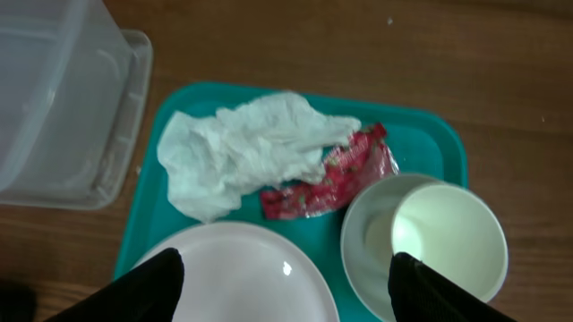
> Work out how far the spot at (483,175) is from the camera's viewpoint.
29.6 cm.
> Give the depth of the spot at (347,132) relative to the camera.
26.9 cm.
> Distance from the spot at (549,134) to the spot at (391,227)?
26.0 cm.
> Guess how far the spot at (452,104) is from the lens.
31.7 cm.
